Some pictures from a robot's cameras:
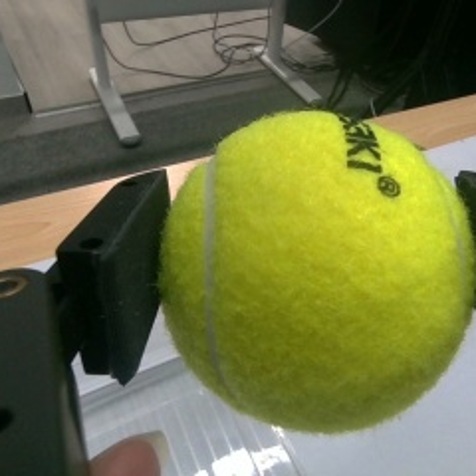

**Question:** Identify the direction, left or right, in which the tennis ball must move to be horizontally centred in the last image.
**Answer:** left

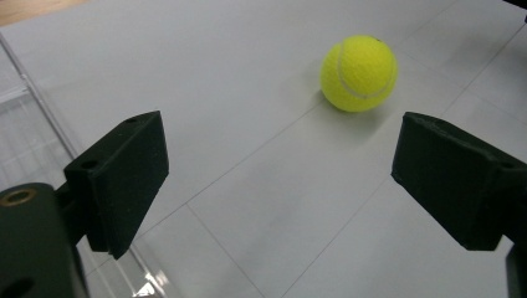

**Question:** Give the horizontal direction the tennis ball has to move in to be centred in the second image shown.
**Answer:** left

